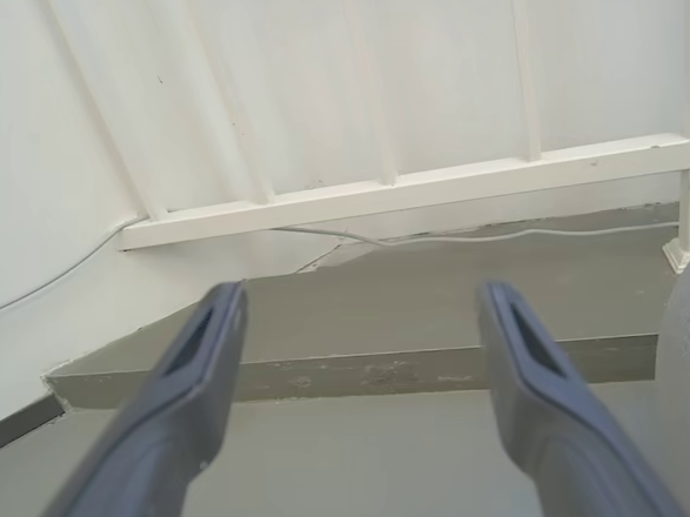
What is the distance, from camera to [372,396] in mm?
829

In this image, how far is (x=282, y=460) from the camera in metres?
0.765

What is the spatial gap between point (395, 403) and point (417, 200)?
0.286 metres

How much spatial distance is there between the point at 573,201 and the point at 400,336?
1.309 ft

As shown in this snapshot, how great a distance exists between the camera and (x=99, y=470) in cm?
7.0

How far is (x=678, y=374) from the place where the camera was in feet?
1.440

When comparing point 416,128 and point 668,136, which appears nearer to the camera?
point 668,136

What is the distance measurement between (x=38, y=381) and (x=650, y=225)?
1.025 m

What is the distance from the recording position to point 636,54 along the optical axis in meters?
0.890

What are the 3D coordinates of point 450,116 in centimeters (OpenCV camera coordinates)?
(18.5, -24.7, 100.2)

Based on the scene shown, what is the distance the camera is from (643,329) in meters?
0.702

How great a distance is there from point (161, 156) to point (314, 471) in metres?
0.560

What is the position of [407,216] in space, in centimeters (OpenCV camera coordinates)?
(11.4, -7.6, 105.1)

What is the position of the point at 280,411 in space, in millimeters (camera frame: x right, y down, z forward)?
(-95, 226, 846)

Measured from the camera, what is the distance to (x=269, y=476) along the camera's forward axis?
750 millimetres

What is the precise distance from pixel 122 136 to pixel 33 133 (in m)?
0.126

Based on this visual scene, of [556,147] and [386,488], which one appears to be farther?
[556,147]

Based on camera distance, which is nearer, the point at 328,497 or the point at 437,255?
the point at 328,497

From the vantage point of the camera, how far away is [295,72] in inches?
39.31

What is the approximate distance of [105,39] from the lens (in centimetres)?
85.2

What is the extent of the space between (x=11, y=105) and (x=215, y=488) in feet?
2.011
